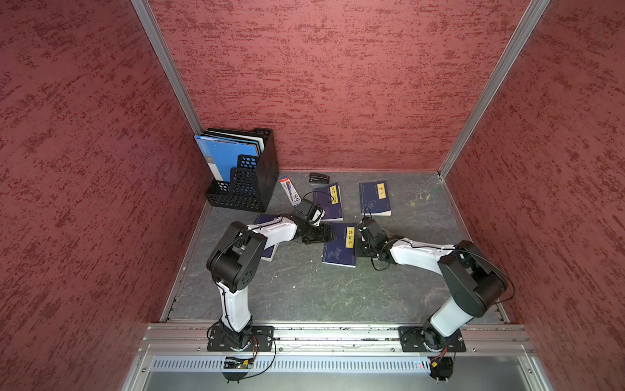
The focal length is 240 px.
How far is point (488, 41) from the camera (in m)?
0.799
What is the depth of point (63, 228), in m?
0.517
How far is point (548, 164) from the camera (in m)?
0.697
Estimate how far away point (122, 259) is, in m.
0.674
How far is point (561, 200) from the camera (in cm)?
65.8
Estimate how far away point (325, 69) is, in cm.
85.9
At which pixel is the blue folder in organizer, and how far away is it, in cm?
(223, 157), 92.7 cm
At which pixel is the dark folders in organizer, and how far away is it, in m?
(258, 138), 0.917 m
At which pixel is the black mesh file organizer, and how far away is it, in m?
(252, 173), 0.867 m
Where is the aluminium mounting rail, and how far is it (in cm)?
(479, 339), 77.2 cm
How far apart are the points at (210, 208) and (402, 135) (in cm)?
95.4
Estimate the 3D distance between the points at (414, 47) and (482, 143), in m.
0.490
